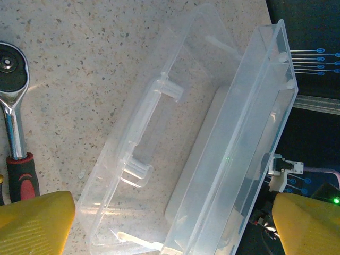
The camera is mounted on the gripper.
### how far should the hand go to the side and up or down to be in front of the ratchet wrench at (13, 106)
left by 11.5 cm and up by 1.9 cm

### Question for the scene: gripper goes 4.7 cm ahead in its facing direction — is the ratchet wrench at (13, 106) still beyond it?
yes

